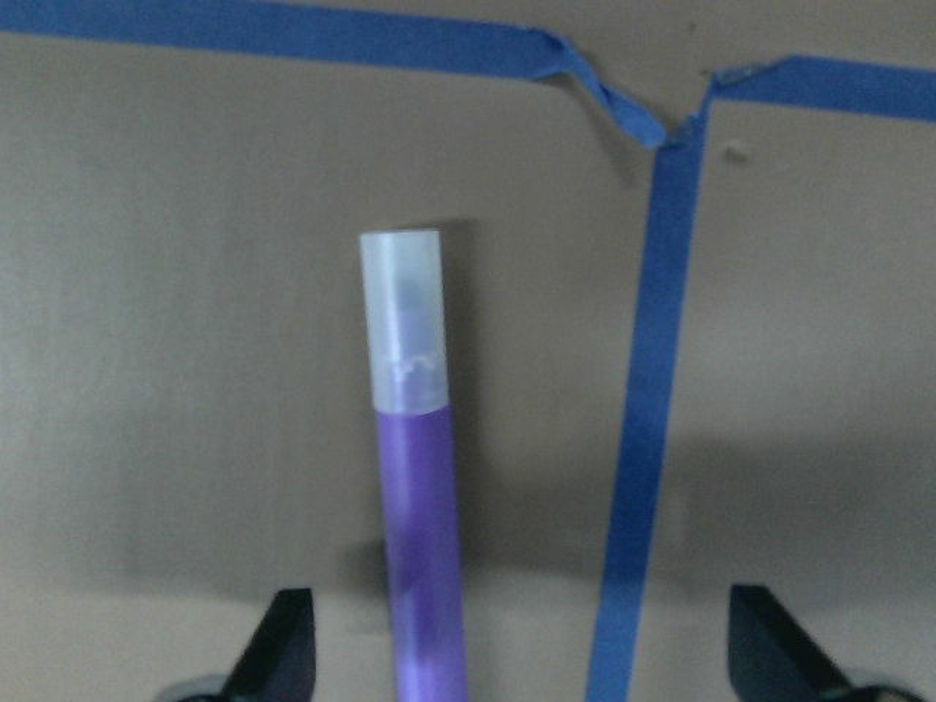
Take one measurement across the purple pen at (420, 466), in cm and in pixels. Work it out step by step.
Physical size ≈ 1.5 cm
Endpoints: (380, 469), (452, 464)
Size in the image = sqrt((452 - 380)^2 + (469 - 464)^2) = 72 px
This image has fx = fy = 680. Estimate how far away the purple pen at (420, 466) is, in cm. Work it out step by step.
Distance = focal length * physical size / size in the image = 680 * 1.5 / 72 = 14.2 cm
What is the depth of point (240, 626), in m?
0.15
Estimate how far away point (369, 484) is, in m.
0.15
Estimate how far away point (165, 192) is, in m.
0.14
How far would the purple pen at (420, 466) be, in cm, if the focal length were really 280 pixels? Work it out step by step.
Distance = focal length * physical size / size in the image = 280 * 1.5 / 72 = 5.8 cm
